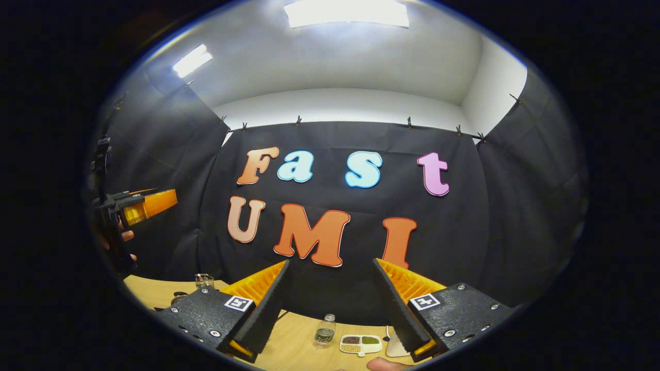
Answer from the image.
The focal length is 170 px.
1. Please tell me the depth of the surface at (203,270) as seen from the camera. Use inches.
28.8
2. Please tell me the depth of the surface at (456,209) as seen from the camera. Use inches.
24.2
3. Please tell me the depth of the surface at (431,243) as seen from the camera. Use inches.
24.1
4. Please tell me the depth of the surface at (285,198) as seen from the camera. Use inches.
32.9
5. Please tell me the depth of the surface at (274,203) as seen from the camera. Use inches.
33.1
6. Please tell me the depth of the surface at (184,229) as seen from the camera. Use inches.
32.4
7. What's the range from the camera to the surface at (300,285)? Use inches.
26.6
